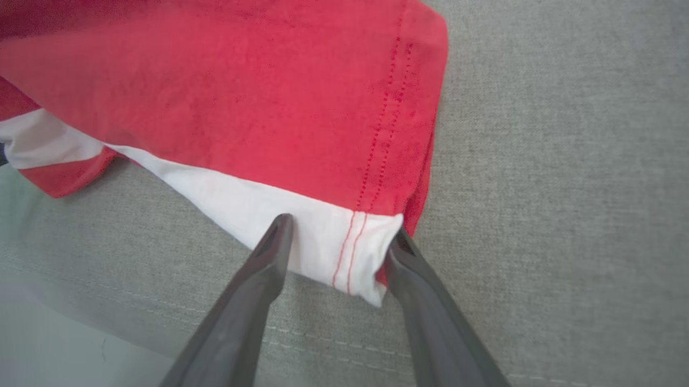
Give me the range from the camera to point <419, 147>.
(A) 0.04 m
(B) 0.10 m
(C) 0.07 m
(D) 0.15 m
Answer:
(B)
Of the two, point <139, 150> and point <567, 292>, which one is farther back?
(A) point <139, 150>
(B) point <567, 292>
Answer:
(A)
Is the camera more than 0.04 m away from point <607, 174>?
(A) Yes
(B) No
Answer:
(A)
Quick one: point <322, 370> or point <131, 300>, which is farther out from the camera?
(A) point <131, 300>
(B) point <322, 370>
Answer:
(A)
Guess how far point <590, 45> is from the lens.
(A) 0.05 m
(B) 0.11 m
Answer:
(B)
how far between point <131, 300> and point <419, 147>
(A) 0.08 m
(B) 0.16 m
Answer:
(B)
